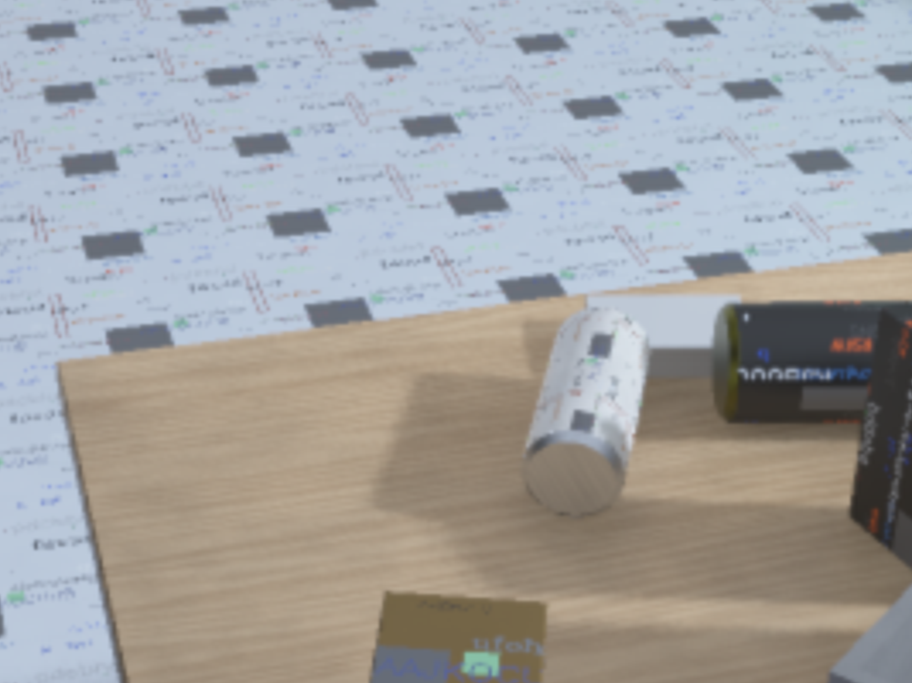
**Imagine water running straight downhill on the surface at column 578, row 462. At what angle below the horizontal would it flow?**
89 deg

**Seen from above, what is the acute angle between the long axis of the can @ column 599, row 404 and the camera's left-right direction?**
80 deg

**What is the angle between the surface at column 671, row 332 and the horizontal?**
2 deg

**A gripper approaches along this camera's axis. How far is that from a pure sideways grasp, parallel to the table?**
31 deg

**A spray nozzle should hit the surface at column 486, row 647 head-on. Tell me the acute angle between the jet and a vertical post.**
0 deg

